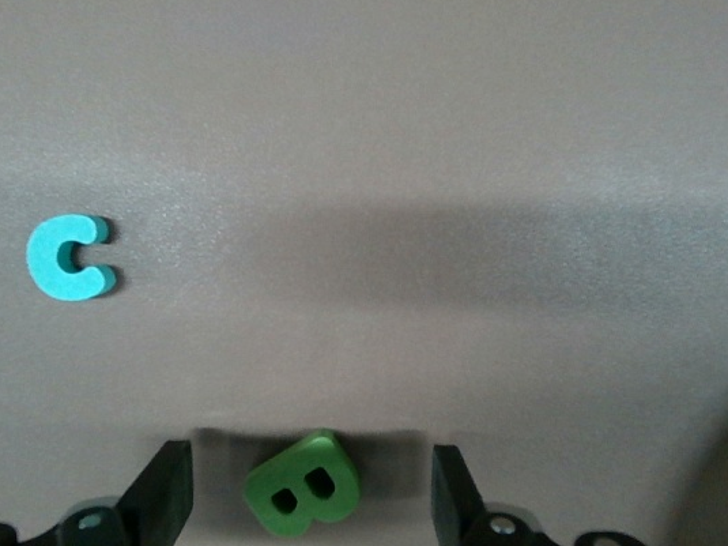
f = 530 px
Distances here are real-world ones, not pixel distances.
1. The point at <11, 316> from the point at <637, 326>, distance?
As the crow flies, the point at <11, 316> to the point at <637, 326> is 7.4 inches.
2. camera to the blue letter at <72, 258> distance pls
In this image, the depth of the blue letter at <72, 258> is roughly 6.0 inches.
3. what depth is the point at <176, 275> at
The point at <176, 275> lies at roughly 6.0 inches from the camera.
